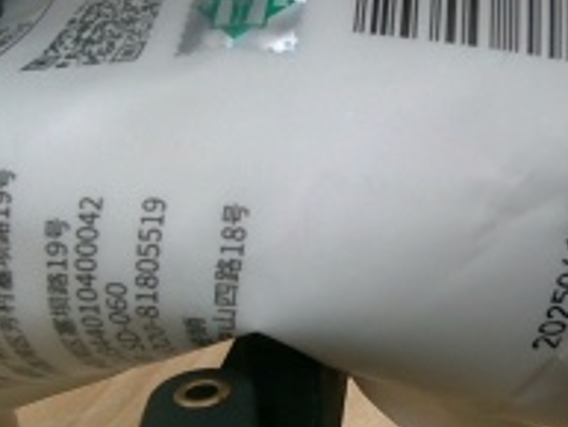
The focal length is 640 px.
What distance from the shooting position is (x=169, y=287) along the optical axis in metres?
0.075

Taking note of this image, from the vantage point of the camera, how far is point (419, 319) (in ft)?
0.227

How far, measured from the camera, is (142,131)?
0.249 feet

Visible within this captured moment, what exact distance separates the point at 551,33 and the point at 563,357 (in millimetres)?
38

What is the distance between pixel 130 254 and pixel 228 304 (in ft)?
0.040

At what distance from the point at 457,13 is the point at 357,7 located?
0.012 metres

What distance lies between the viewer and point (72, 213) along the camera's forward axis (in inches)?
3.01

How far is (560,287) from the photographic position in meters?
0.067

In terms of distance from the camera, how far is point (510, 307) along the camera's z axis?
0.068 meters

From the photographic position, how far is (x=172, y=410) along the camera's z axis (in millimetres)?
67

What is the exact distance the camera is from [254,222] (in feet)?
0.235

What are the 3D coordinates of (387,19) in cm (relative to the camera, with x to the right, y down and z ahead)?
(1.2, -2.2, 7.3)

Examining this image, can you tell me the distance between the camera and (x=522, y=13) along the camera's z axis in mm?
69

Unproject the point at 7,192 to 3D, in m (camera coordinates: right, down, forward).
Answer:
(-0.030, -0.002, 0.078)

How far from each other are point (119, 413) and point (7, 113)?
181 mm

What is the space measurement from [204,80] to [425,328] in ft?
0.123

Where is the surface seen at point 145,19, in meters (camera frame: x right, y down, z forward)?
(-0.016, -0.023, 0.082)

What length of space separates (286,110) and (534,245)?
0.102ft
